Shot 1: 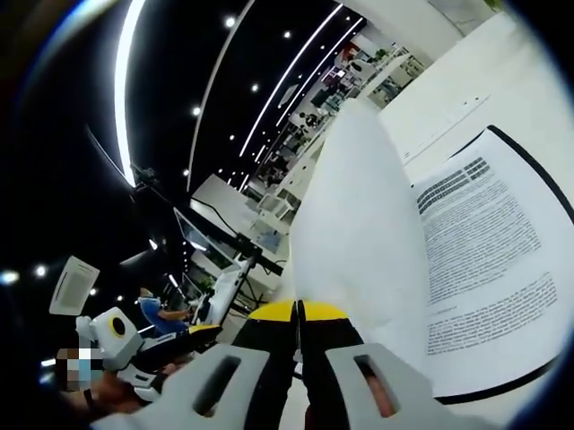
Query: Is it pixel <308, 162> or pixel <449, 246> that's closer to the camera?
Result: Pixel <449, 246>
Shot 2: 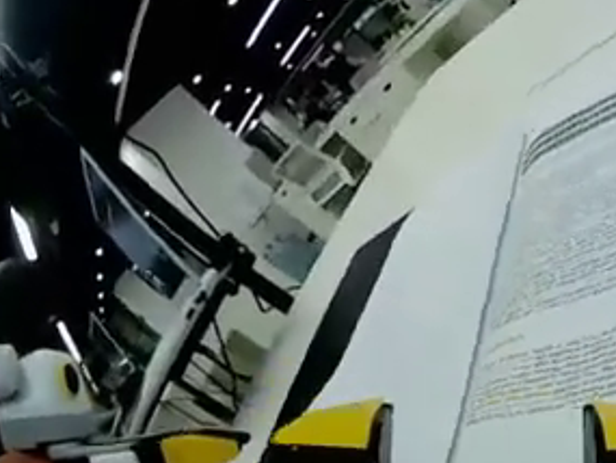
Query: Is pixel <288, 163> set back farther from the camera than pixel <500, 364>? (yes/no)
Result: Yes
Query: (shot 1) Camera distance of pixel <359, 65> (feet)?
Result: Approx. 9.7 feet
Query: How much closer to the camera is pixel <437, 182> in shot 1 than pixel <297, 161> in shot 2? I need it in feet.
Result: 10.6 feet
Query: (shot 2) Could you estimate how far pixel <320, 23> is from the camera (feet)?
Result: Approx. 17.8 feet
